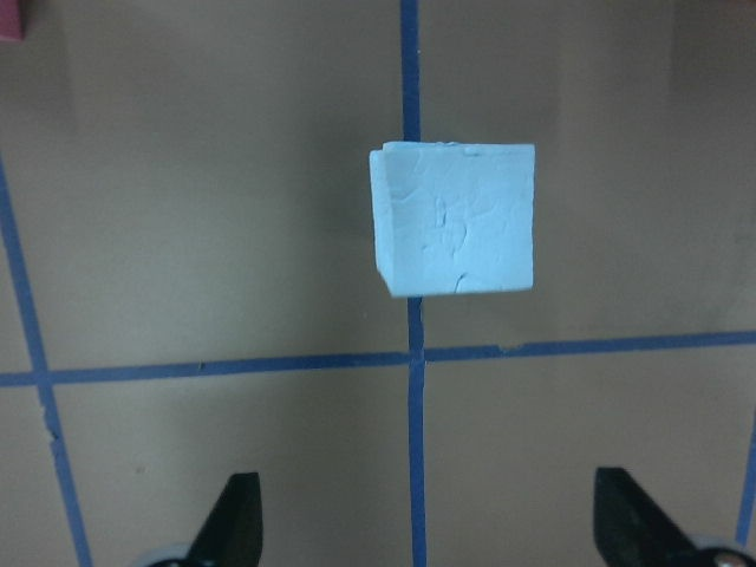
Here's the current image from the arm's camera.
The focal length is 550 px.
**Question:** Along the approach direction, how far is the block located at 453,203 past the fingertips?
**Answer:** 2.5 in

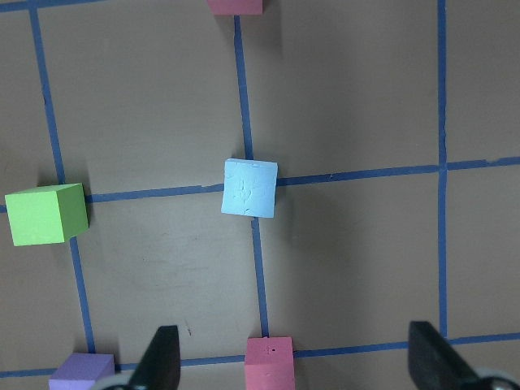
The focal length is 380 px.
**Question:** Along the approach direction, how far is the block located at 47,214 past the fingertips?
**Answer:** 10.3 in

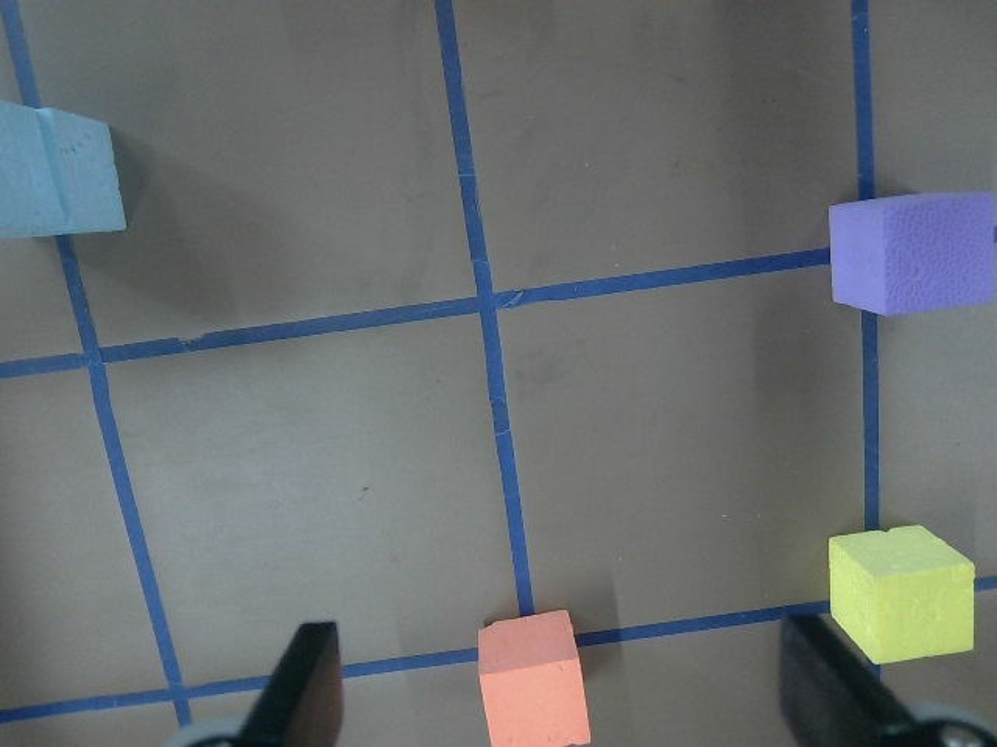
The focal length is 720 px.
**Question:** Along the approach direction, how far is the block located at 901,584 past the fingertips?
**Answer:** 10.1 in

